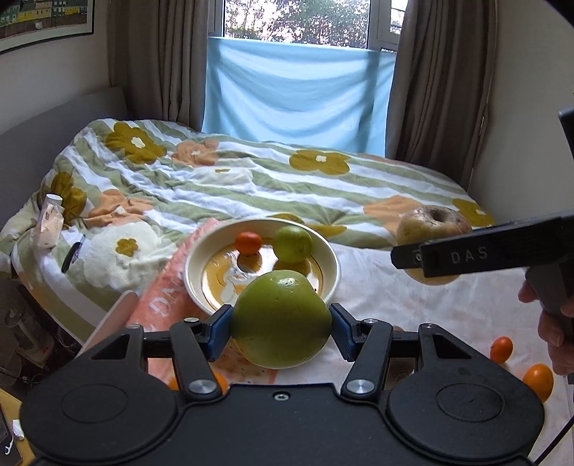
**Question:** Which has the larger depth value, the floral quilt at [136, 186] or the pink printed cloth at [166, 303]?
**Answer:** That would be the floral quilt.

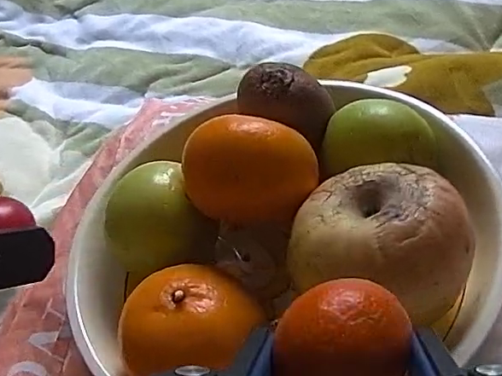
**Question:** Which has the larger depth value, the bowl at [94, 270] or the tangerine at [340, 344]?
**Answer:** That would be the bowl.

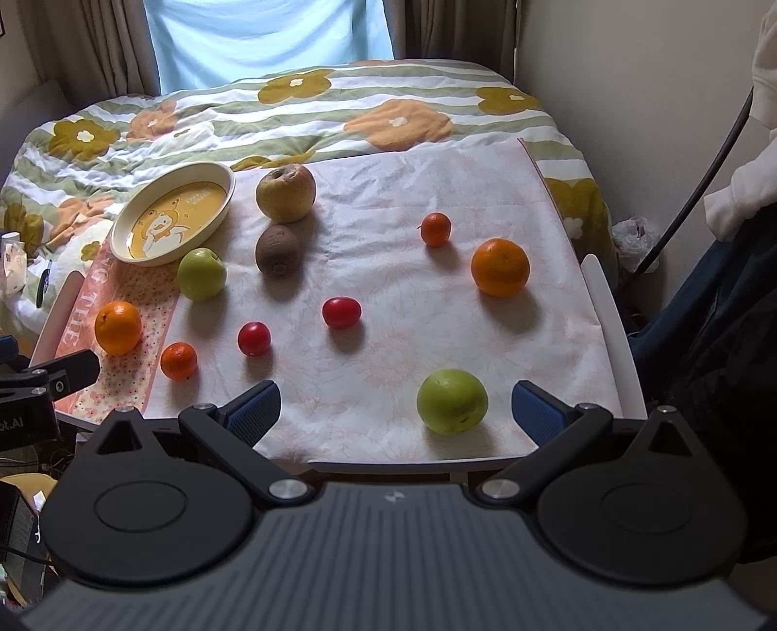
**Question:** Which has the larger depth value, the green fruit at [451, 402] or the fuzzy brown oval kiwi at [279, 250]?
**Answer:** That would be the fuzzy brown oval kiwi.

